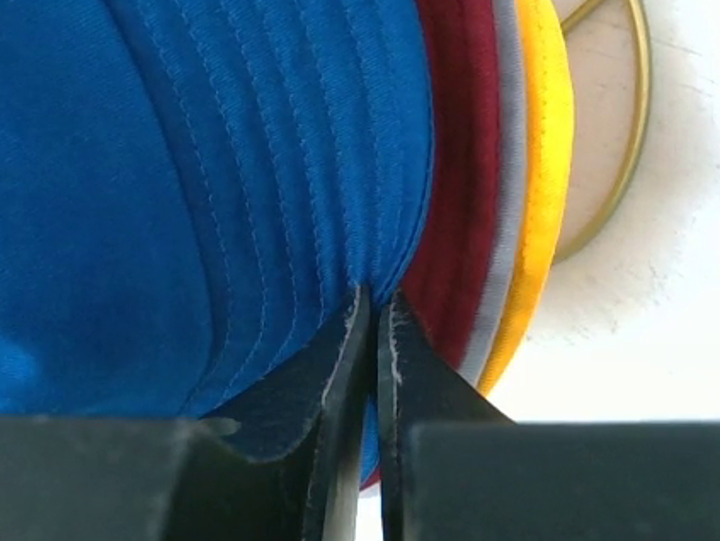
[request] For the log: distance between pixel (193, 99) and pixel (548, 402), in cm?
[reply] Best guess: 18.7 cm.
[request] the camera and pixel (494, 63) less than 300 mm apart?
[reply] yep
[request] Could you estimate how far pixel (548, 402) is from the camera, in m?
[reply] Around 0.262 m.
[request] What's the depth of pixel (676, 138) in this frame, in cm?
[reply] The camera is 19.4 cm from pixel (676, 138).
